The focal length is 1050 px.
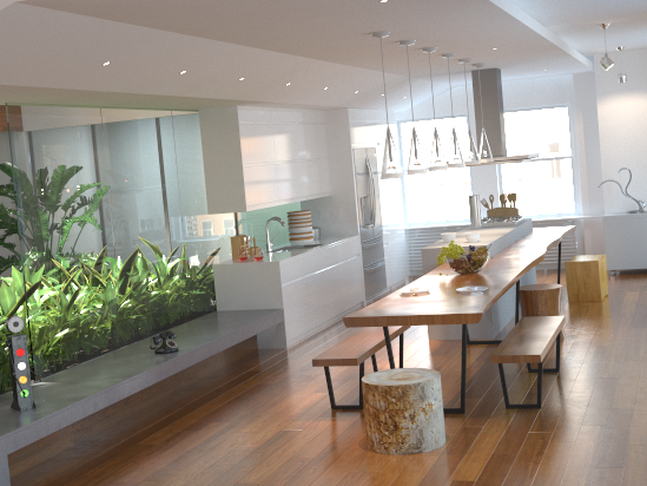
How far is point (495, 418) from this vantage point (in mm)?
6573

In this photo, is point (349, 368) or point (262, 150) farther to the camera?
point (262, 150)

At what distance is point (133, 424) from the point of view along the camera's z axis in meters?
7.25

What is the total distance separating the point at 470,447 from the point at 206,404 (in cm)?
239

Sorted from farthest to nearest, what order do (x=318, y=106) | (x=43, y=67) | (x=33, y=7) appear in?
(x=318, y=106)
(x=43, y=67)
(x=33, y=7)

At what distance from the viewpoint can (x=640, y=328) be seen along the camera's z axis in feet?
30.0

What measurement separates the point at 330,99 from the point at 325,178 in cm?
131

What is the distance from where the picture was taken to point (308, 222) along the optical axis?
37.3 feet

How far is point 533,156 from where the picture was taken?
11.2m

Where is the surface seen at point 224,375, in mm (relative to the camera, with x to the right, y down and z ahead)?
(-818, 1094, 8659)

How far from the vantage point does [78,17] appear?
521cm

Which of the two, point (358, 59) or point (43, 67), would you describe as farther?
point (358, 59)

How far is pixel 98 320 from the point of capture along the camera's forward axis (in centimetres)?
792

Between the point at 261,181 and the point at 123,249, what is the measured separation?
209cm

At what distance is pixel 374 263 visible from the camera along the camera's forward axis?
1251cm

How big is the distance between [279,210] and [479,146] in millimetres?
2290

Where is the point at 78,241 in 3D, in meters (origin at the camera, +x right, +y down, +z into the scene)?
(-1.81, -0.01, 7.71)

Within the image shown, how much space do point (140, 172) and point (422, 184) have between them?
6.46 meters

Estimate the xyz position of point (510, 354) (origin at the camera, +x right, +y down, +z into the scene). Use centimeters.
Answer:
(118, 70, 658)

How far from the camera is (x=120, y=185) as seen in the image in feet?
27.3

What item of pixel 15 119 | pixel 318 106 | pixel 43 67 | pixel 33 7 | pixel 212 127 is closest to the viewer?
pixel 33 7

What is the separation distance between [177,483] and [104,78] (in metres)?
2.51
